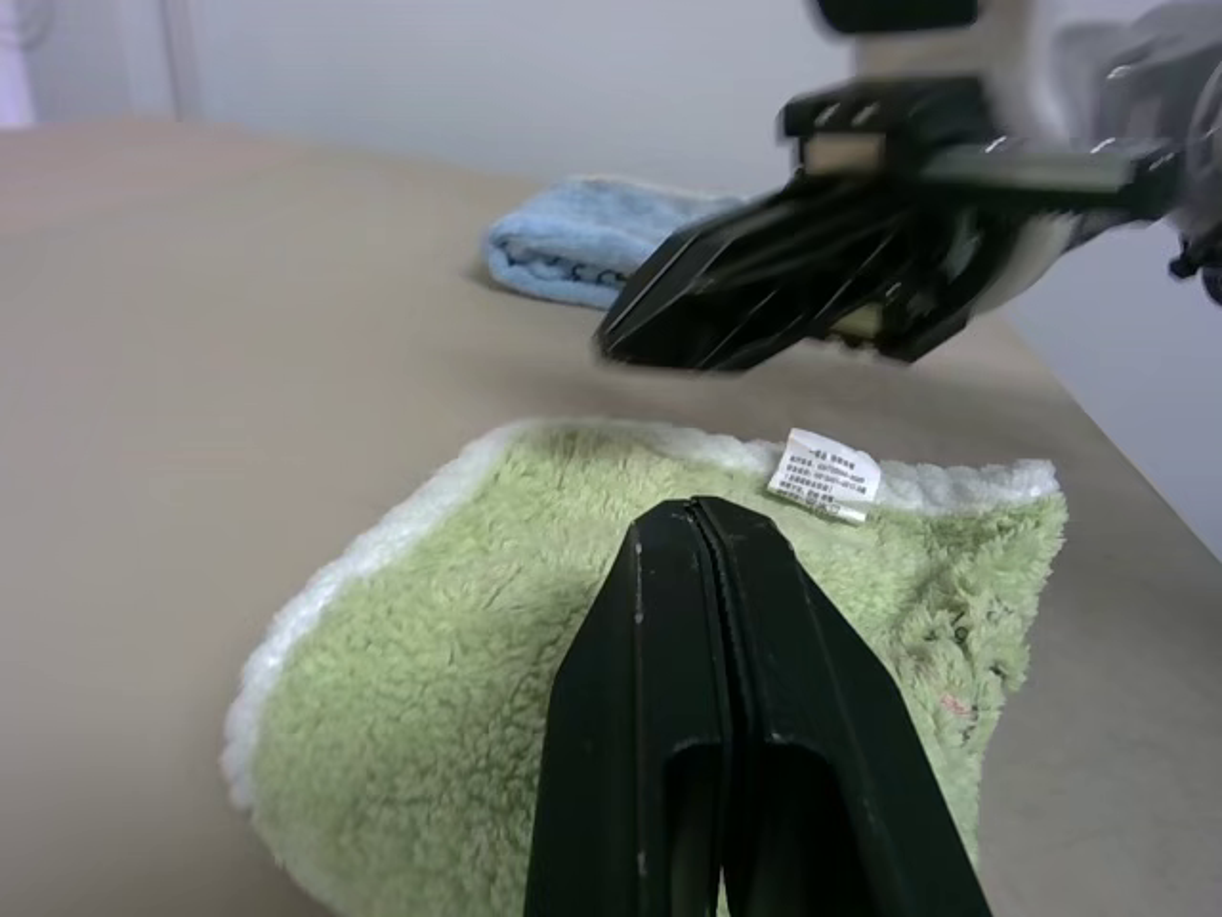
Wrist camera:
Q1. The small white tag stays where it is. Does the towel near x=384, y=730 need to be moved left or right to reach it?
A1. Right

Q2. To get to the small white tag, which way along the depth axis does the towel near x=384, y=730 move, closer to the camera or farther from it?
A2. Farther

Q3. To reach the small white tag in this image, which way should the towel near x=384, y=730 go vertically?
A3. Up

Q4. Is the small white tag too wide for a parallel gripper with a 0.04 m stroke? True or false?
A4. False

